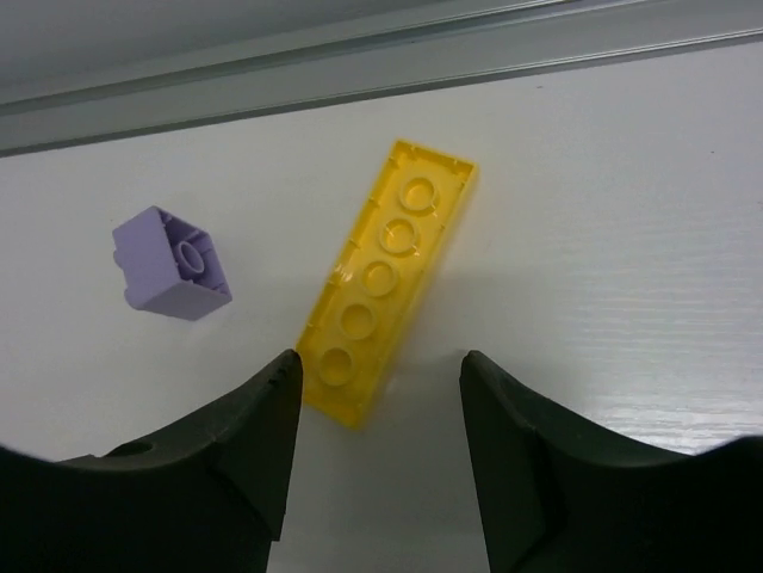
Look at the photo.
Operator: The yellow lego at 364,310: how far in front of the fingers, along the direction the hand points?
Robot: Roughly 0.018 m
